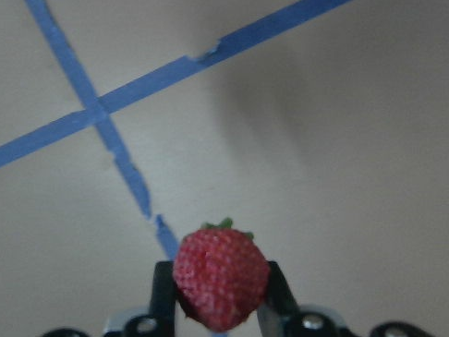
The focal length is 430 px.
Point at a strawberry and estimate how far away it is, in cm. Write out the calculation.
Location: (221, 270)
Edge pixels: (194, 231), (245, 319)
Size in pixels = sqrt((245 - 194)^2 + (319 - 231)^2) = 102 px
True size: about 3.1 cm
Depth = focal length * true size / size in pixels = 430 * 3.1 / 102 = 13.1 cm
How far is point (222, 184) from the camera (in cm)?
21.9
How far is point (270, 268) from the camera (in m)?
0.147
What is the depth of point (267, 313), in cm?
13.6
